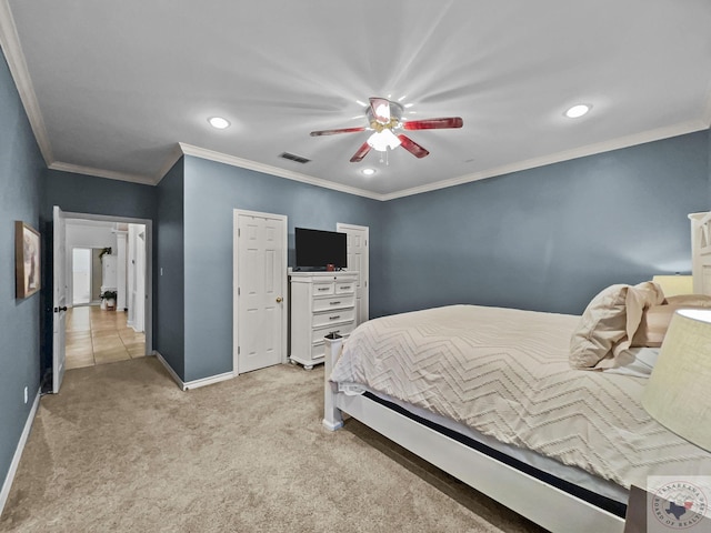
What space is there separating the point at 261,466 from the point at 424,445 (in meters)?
1.05

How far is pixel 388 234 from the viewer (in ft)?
17.6

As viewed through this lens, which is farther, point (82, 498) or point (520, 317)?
point (520, 317)

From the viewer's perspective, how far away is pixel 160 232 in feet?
13.6

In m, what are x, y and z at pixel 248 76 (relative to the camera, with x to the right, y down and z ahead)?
(-0.72, -1.28, 2.04)

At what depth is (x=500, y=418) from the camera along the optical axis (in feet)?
4.61

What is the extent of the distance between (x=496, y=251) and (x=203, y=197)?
143 inches

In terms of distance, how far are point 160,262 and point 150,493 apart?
3097 millimetres

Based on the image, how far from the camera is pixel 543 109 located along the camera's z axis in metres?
2.47

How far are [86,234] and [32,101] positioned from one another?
8.98m

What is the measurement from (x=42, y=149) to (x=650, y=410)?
477 cm

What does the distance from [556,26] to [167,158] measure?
378 centimetres

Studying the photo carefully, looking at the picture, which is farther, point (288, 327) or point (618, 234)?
point (288, 327)

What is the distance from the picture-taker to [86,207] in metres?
3.82

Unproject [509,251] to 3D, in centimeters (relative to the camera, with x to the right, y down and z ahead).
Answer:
(198, -19, 390)

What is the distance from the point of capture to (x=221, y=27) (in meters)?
1.63

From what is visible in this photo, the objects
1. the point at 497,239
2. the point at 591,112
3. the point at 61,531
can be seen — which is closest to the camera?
the point at 61,531

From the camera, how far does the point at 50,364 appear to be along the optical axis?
3.55 meters

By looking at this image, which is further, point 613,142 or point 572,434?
point 613,142

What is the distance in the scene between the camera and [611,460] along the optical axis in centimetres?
109

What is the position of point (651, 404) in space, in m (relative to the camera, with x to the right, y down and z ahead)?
(0.61, 0.28, 0.62)

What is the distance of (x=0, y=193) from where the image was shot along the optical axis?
175 cm

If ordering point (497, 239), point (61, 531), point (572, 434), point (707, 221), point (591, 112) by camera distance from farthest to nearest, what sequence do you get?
point (497, 239) > point (591, 112) > point (707, 221) > point (61, 531) > point (572, 434)
